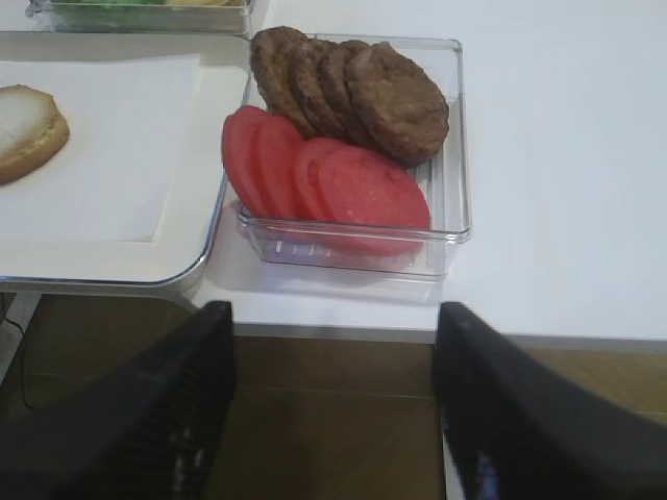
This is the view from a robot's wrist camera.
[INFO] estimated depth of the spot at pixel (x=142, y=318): 125.7 cm.
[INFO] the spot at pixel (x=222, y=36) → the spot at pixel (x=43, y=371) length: 109.3 cm.
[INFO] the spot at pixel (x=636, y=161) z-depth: 37.9 cm.
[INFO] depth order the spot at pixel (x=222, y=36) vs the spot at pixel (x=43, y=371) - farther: The spot at pixel (x=43, y=371).
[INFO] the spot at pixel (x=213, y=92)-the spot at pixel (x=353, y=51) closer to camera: The spot at pixel (x=353, y=51).
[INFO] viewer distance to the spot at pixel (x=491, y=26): 48.9 cm.
